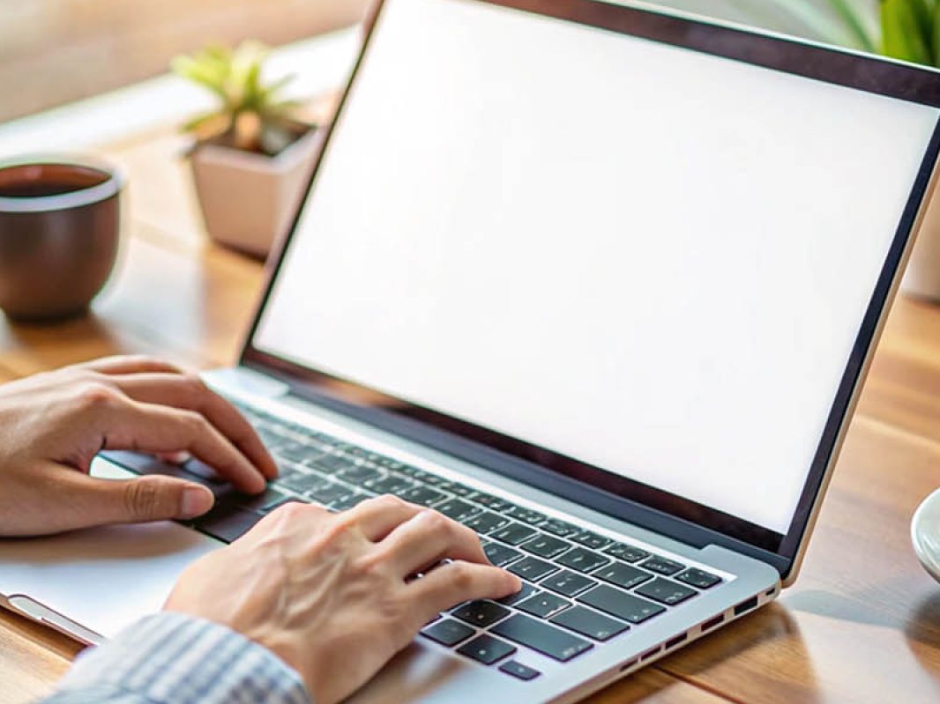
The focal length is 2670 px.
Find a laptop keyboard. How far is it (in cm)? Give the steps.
Location: (509, 535)
Edges: (244, 408), (657, 614)
Size in the image = sqrt((657 - 244)**2 + (614 - 408)**2) = 462 px
True size ~ 20.5 cm
Depth = focal length * true size / size in the image = 2670 * 20.5 / 462 = 118.5 cm
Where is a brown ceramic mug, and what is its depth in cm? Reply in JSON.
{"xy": [33, 233], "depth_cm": 147.1}
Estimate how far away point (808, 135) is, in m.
1.222
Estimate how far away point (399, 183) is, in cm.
138.0
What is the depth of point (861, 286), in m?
1.193
